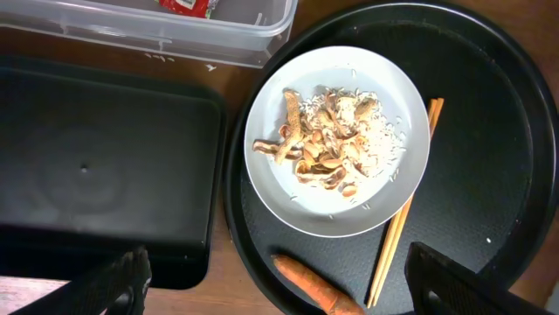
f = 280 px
Which direction in the image, down or up, should the black tray seen at (480, 217) be moved toward the orange carrot seen at (323, 292)?

down

are the fingers sitting to the left of the orange carrot seen at (323, 292)? Yes or no?

Yes

Judging by the photo, are the gripper fingertips left of the black tray seen at (480, 217) or right of it?

left

After a forward step of 21 cm, would the gripper's fingertips sit beyond the orange carrot seen at (323, 292)? Yes or no?

Yes

